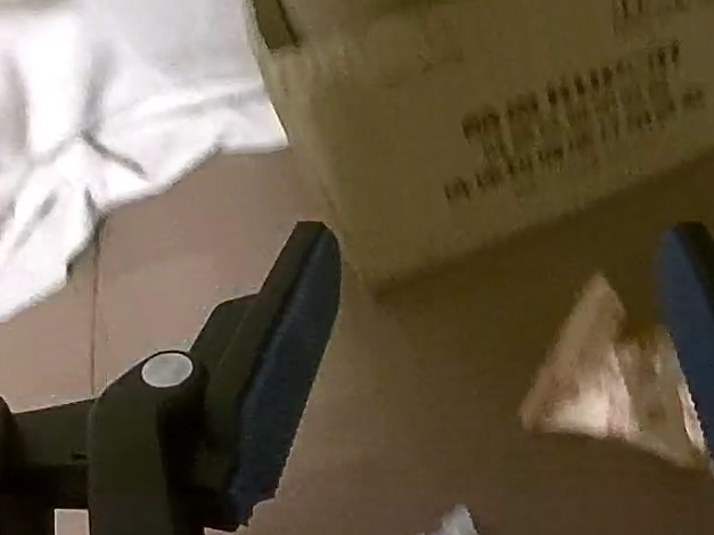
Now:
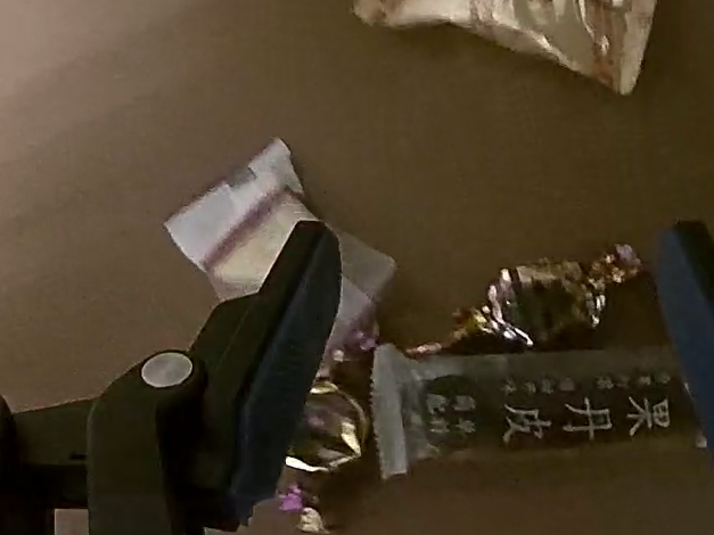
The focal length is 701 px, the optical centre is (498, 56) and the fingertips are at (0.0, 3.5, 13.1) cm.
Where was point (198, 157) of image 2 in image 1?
[396, 513]
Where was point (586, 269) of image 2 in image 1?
out of view
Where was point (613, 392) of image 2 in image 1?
out of view
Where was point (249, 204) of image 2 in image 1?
out of view
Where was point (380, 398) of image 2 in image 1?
out of view
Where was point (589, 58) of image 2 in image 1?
[691, 455]
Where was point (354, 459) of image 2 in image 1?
out of view
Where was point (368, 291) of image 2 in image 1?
out of view
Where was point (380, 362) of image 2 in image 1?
out of view
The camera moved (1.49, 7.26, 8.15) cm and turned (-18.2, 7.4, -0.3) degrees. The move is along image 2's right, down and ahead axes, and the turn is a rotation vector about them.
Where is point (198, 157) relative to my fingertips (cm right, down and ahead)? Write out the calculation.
Match in image 1: (396, 513)
Lens distortion: noticeable, but triangulation still works here
With the camera's turn undone = (396, 513) rotated by (18.2, -7.4, 0.3) degrees = (320, 249)
Shift in x = 320 - 198 = 122 px
Pixels from centre = 320 - 498 = -178 px
Depth = (focal length · move right - pixels from centre · move ahead) / shift = (701 · 1.49 - (-178) · 8.15) / 122 = (1044.49 - (-1450.7)) / 122 = 2495.19 / 122 = 20.5 cm
Right of the camera ≈ -9.4 cm
Down from the camera ≈ 3.2 cm
Offset = (right, down, depth) - fingertips = (-9.4, 3.2, 20.5) - (0.0, 3.5, 13.1) = (-9.4, -0.3, 7.4) cm
Between the fingers? no
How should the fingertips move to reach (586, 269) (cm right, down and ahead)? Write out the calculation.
Match in image 1: out of view, so can't triangulate
Depth by eye ≈ 16.2 cm
Right of the camera ≈ 2.1 cm
Down from the camera ≈ 5.1 cm
Offset = (right, down, depth) - fingertips = (2.1, 5.1, 16.2) - (0.0, 3.5, 13.1) = (2.1, 1.6, 3.1) cm
Between the fingers? no
